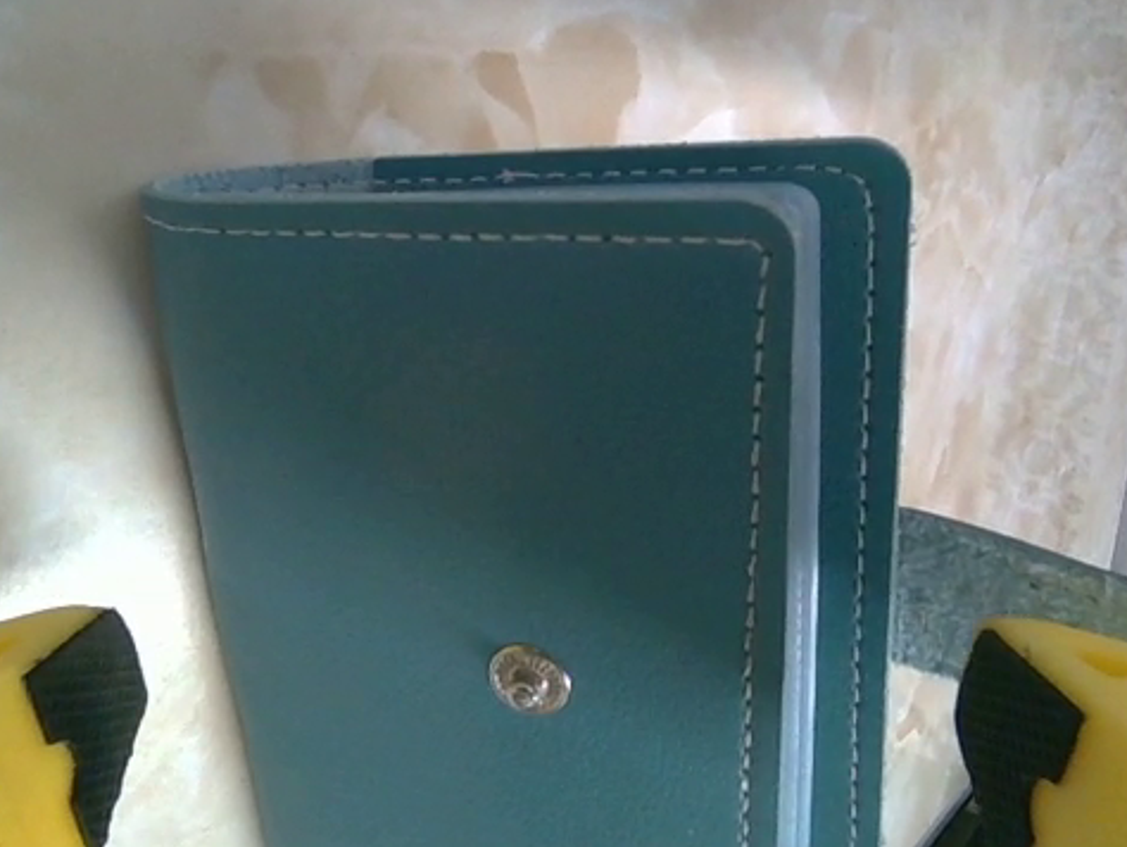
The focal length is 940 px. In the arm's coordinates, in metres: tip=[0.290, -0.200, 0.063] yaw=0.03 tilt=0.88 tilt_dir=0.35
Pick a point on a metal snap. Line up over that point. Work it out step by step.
Metal snap: at (531, 684)
Spot straight below the gripper: (539, 655)
Error right in the image ≈ 0.003 m
Error up in the image ≈ -0.006 m
Image right, in the arm's axes = (cos(yaw), sin(yaw)) = (cos(0.03), sin(0.03)) = (1.000, 0.030)
Image up, in the arm's axes = (-sin(yaw), cos(yaw)) = (-0.030, 1.000)
Move = error right × image right + error up × image up = 0.003 × (1.000, 0.030) + (-0.006) × (-0.030, 1.000) = (0.003, -0.006) m
Goal = tip + move = (0.290, -0.200) + (0.003, -0.006) = (0.293, -0.206) m
Distance to move = √(0.003² + (-0.006)²) = 0.007 m
Already lined up (within 0.02 m)? 0.007 < 0.02, so yes
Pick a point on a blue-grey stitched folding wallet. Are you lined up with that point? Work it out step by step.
Blue-grey stitched folding wallet: at (540, 422)
Spot straight below the gripper: (539, 655)
Error right in the image ≈ 0.000 m
Error up in the image ≈ 0.025 m
Image right, in the arm's axes = (cos(yaw), sin(yaw)) = (cos(0.03), sin(0.03)) = (1.000, 0.030)
Image up, in the arm's axes = (-sin(yaw), cos(yaw)) = (-0.030, 1.000)
Move = error right × image right + error up × image up = 0.000 × (1.000, 0.030) + 0.025 × (-0.030, 1.000) = (-0.001, 0.025) m
Goal = tip + move = (0.290, -0.200) + (-0.001, 0.025) = (0.289, -0.175) m
Distance to move = √((-0.001)² + 0.025²) = 0.025 m
Lined up (within 0.02 m)? 0.025 ≥ 0.02, so no
